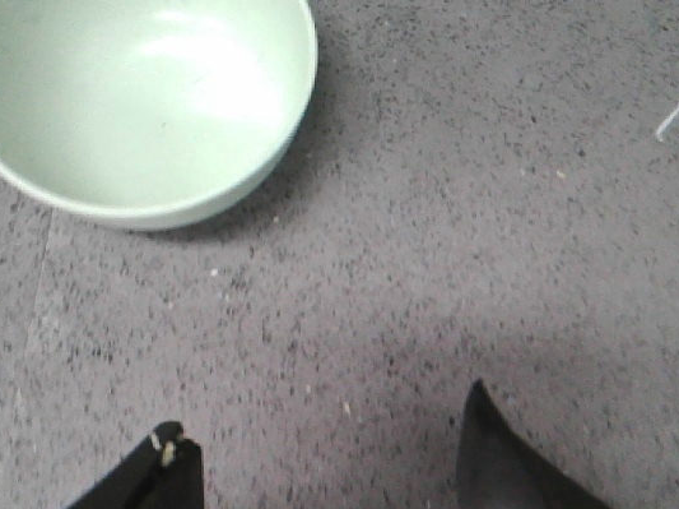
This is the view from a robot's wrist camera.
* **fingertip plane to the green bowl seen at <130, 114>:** 7.9 inches
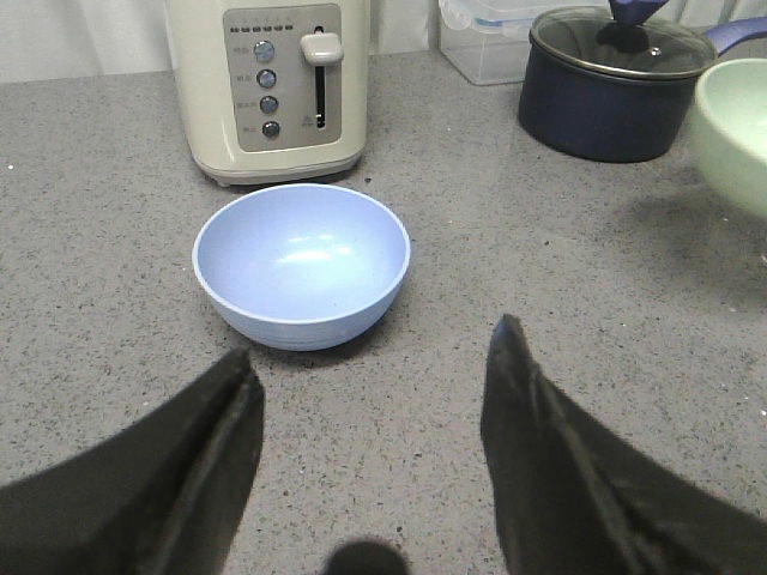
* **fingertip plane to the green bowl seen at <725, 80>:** 12.1 inches
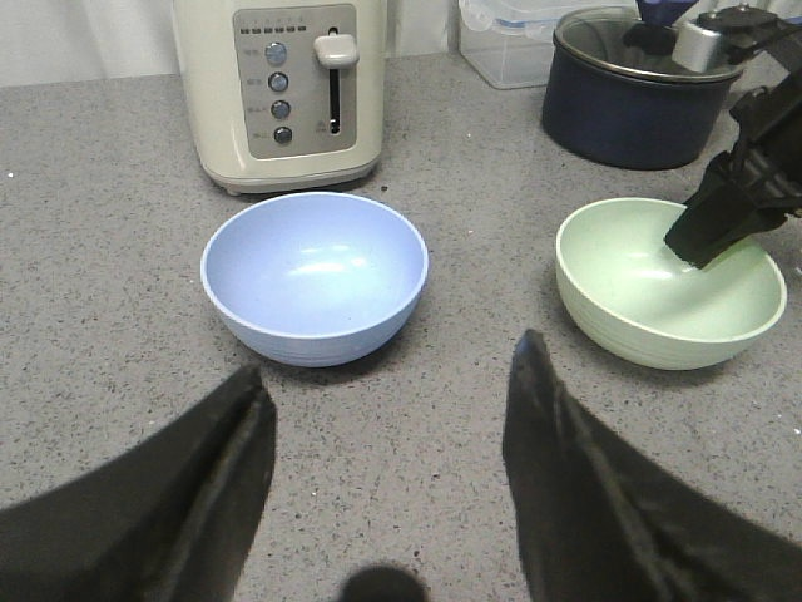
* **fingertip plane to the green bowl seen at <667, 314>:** 11.1 inches
